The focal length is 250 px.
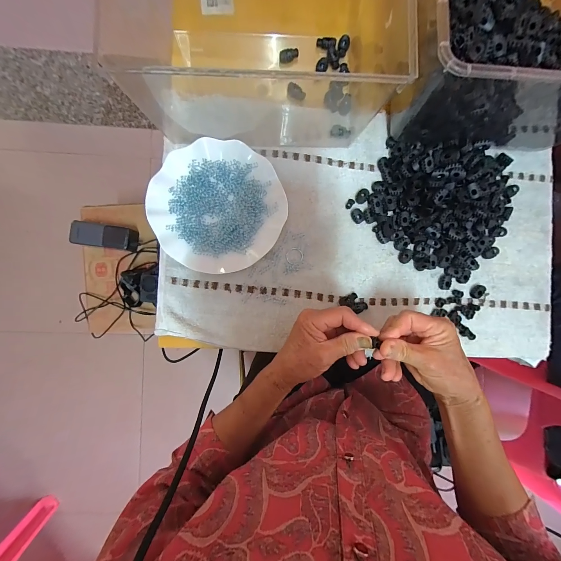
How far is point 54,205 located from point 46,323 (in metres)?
0.53

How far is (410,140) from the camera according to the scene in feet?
1.22

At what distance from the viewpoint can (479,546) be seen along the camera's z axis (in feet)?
0.66

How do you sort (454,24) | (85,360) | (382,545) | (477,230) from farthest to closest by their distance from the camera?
(85,360) > (477,230) > (454,24) > (382,545)

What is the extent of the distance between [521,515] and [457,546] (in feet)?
0.47

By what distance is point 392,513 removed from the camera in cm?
22.6

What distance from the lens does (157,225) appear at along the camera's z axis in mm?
349

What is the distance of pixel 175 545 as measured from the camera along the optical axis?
18.8 centimetres

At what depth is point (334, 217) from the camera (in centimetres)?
38.3

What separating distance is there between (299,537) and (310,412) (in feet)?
0.56

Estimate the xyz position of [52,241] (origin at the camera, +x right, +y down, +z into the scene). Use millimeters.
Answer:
(-964, -164, 1068)

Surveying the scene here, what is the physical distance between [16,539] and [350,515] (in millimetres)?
1080

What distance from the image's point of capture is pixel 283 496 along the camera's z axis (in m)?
0.24

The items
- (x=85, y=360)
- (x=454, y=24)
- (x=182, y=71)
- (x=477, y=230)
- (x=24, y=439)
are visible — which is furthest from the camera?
(x=85, y=360)

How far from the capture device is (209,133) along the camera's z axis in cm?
36.3

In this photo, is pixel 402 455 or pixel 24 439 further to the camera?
pixel 24 439

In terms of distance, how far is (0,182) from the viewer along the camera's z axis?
86.1 cm

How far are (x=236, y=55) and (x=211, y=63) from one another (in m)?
0.04

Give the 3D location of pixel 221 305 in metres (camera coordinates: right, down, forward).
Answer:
(-0.087, 0.036, 0.371)

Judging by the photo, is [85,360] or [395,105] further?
[85,360]

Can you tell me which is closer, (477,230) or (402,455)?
(402,455)

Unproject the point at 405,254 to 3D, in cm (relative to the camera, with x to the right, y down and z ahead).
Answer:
(18.7, -4.0, 38.0)

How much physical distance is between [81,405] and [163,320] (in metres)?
1.32
